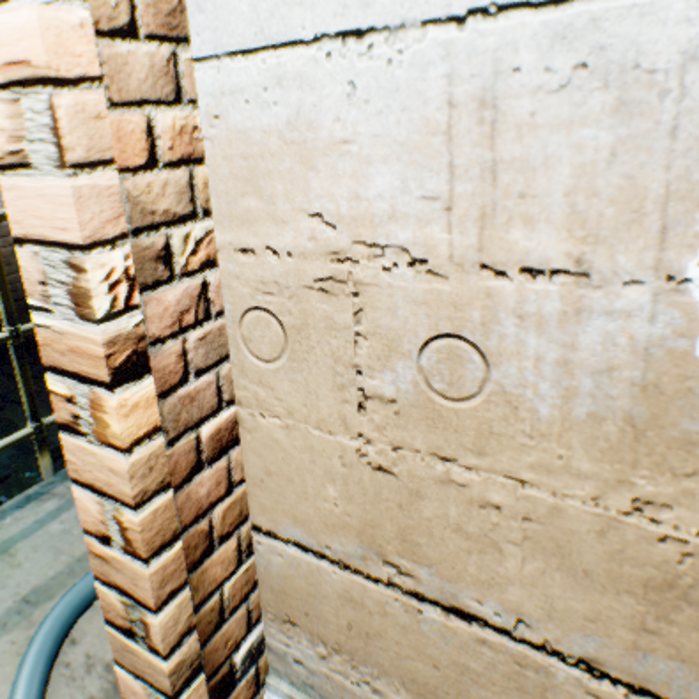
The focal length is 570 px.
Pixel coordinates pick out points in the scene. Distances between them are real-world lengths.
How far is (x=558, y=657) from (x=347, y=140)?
0.92 metres

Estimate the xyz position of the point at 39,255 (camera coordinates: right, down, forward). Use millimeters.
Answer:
(-483, -148, 837)

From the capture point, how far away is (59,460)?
14.9 ft

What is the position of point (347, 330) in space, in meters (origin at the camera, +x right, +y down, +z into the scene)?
(-0.01, -0.04, 0.98)

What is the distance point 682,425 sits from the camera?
778mm

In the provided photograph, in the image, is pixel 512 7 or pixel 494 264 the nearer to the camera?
pixel 512 7

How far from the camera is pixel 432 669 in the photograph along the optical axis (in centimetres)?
118

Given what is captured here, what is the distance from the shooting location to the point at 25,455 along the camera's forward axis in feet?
14.4

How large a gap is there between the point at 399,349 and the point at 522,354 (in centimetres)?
20

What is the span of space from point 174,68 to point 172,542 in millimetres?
838

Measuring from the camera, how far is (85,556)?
2122 millimetres

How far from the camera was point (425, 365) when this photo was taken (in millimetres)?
932

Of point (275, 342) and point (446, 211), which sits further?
point (275, 342)

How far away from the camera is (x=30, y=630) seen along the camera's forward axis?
71.6 inches

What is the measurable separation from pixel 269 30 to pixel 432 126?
310 millimetres

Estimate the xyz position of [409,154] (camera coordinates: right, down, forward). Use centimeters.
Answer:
(9, -29, 82)

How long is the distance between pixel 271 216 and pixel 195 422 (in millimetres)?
423

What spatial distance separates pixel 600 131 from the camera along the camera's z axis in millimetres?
694

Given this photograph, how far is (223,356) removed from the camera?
3.72 ft

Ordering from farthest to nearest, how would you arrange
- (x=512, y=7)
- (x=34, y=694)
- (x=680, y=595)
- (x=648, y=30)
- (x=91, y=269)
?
(x=34, y=694), (x=680, y=595), (x=91, y=269), (x=512, y=7), (x=648, y=30)

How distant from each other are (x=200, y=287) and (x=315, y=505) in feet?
1.64

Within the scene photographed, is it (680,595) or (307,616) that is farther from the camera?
(307,616)

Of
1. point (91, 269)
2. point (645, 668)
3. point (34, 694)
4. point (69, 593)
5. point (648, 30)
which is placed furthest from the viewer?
point (69, 593)
